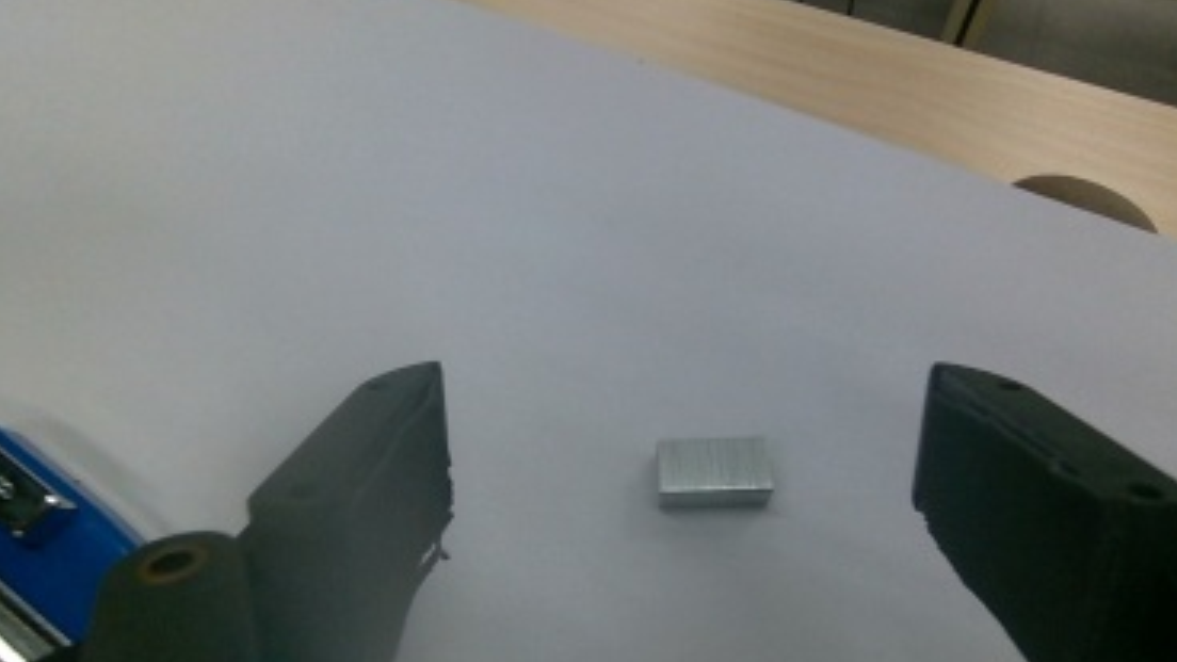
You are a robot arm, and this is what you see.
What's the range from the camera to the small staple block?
about 148 millimetres
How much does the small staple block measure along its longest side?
about 24 millimetres
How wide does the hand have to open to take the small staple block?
about 14 millimetres
